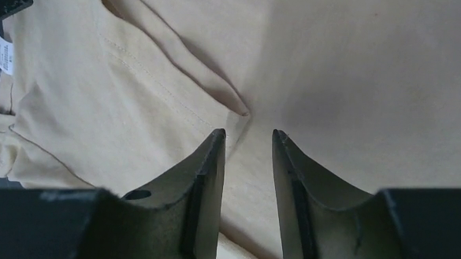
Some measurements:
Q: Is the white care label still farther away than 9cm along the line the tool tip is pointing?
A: Yes
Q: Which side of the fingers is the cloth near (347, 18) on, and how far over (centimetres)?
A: 4.2cm to the right
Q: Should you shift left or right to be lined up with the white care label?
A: Left
